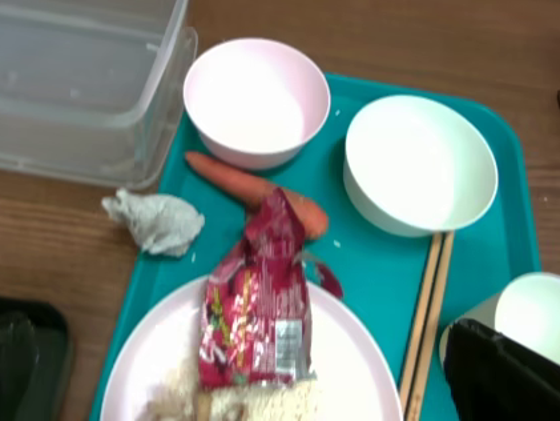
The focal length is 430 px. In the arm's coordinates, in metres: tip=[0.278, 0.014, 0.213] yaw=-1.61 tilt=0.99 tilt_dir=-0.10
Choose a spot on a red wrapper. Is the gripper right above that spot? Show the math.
Red wrapper: at (257, 309)
Spot straight below the gripper: (210, 400)
Gap right in the picture ≈ 0.027 m
Gap up in the picture ≈ 0.052 m
Picture right, in the arm's axes = (cos(yaw), sin(yaw)) = (cos(-1.61), sin(-1.61)) = (-0.039, -0.999)
Picture up, in the arm's axes = (-sin(yaw), cos(yaw)) = (0.999, -0.039)
Move = gap right × picture right + gap up × picture up = 0.027 × (-0.039, -0.999) + 0.052 × (0.999, -0.039) = (0.051, -0.029) m
New position = tip + move = (0.278, 0.014) + (0.051, -0.029) = (0.329, -0.015) m
Distance to move = √(0.051² + (-0.029)²) = 0.059 m
Lined up (within 0.02 m)? 0.059 ≥ 0.02, so no
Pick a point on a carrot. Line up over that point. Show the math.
Carrot: at (245, 187)
Spot straight below the gripper: (210, 400)
Gap right in the picture ≈ 0.020 m
Gap up in the picture ≈ 0.150 m
Picture right, in the arm's axes = (cos(yaw), sin(yaw)) = (cos(-1.61), sin(-1.61)) = (-0.039, -0.999)
Picture up, in the arm's axes = (-sin(yaw), cos(yaw)) = (0.999, -0.039)
Move = gap right × picture right + gap up × picture up = 0.020 × (-0.039, -0.999) + 0.150 × (0.999, -0.039) = (0.149, -0.026) m
New position = tip + move = (0.278, 0.014) + (0.149, -0.026) = (0.427, -0.012) m
Distance to move = √(0.149² + (-0.026)²) = 0.151 m
Lined up before the move (within 0.02 m)? 0.151 ≥ 0.02, so no
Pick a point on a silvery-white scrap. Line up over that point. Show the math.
Silvery-white scrap: at (165, 221)
Spot straight below the gripper: (210, 400)
Gap right in the picture ≈ -0.036 m
Gap up in the picture ≈ 0.108 m
Picture right, in the arm's axes = (cos(yaw), sin(yaw)) = (cos(-1.61), sin(-1.61)) = (-0.039, -0.999)
Picture up, in the arm's axes = (-sin(yaw), cos(yaw)) = (0.999, -0.039)
Move = gap right × picture right + gap up × picture up = -0.036 × (-0.039, -0.999) + 0.108 × (0.999, -0.039) = (0.109, 0.032) m
New position = tip + move = (0.278, 0.014) + (0.109, 0.032) = (0.387, 0.046) m
Distance to move = √(0.109² + 0.032²) = 0.114 m
Lined up before the move (within 0.02 m)? 0.114 ≥ 0.02, so no
